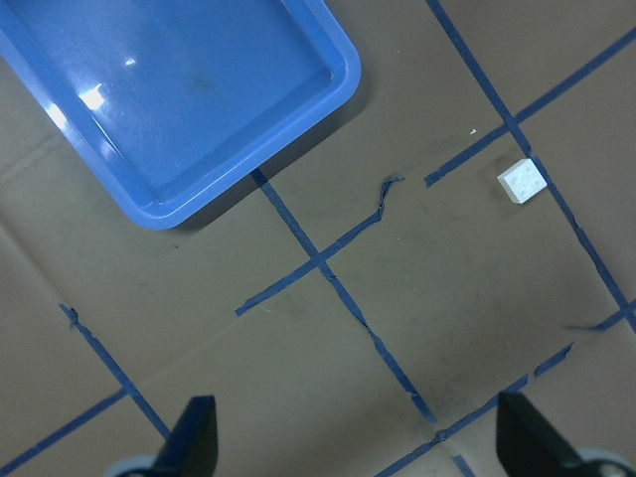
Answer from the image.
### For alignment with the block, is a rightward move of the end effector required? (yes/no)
Yes

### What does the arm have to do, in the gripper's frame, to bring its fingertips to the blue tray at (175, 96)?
154 mm to the left, 163 mm up and 311 mm forward to get there.

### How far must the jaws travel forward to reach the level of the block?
301 mm or so.

